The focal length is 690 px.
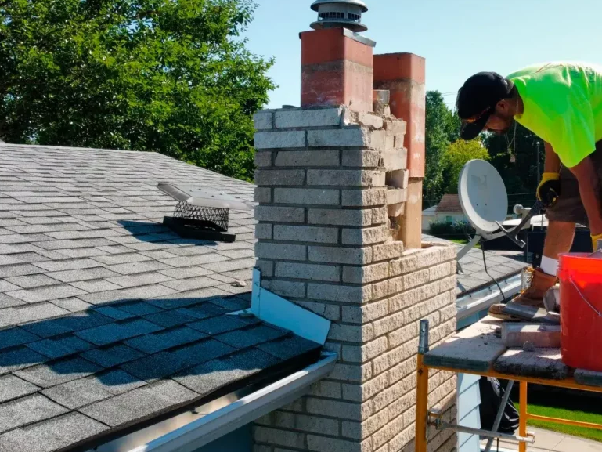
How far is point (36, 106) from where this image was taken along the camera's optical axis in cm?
1902

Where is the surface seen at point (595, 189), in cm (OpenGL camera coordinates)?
(156, 19, -360)

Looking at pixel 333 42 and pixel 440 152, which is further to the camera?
pixel 440 152

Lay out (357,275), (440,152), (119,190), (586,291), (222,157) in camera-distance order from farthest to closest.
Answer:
(440,152), (222,157), (119,190), (357,275), (586,291)

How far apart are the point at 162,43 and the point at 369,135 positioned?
1906 cm

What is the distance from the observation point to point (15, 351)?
2947mm

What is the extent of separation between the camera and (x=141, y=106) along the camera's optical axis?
62.6 feet

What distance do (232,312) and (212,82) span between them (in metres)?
19.6

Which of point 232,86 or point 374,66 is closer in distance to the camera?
point 374,66

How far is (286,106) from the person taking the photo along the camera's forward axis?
13.0 feet

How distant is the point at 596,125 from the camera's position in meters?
3.56

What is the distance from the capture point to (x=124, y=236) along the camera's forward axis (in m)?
5.40

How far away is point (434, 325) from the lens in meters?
4.80

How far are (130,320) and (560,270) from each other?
2105mm

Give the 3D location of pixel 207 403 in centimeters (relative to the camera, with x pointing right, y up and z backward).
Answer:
(-39, -74, -296)

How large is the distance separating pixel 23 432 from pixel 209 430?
2.74 ft

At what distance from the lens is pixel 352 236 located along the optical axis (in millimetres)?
3682

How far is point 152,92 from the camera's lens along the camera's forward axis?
1976 cm

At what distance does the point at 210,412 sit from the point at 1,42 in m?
18.7

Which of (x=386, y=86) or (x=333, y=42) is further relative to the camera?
(x=386, y=86)

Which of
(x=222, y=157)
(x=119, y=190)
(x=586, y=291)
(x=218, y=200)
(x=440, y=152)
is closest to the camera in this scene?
(x=586, y=291)

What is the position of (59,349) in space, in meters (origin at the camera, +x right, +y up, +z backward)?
(-1.03, -0.53, -3.04)

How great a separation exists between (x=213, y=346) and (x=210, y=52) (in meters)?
21.7
